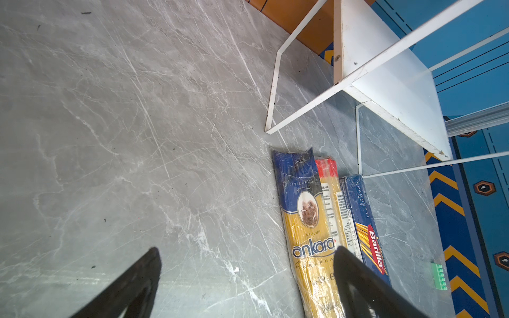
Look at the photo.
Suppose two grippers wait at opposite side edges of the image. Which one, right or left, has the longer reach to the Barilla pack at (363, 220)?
left

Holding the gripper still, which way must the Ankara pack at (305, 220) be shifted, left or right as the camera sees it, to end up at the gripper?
left

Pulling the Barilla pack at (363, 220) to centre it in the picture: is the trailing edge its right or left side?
right

